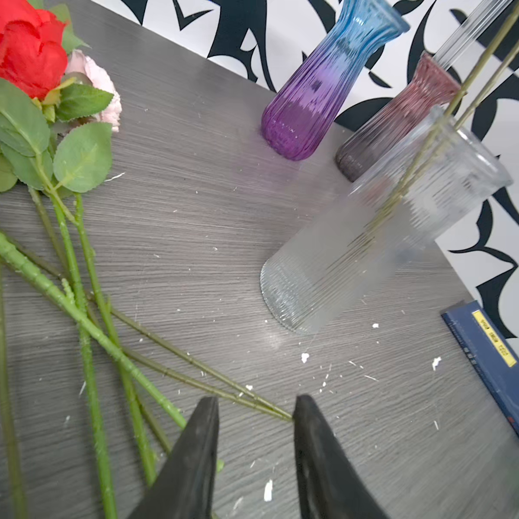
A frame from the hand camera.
[request] Which side of the vase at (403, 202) do I nudge, right or left, so it ends up farther from the middle of the image?
[reply] Left.
[request] After rotating the photo 90 degrees counterclockwise, is the vase higher or lower than the red rose at (8, 33)?
[reply] Higher.
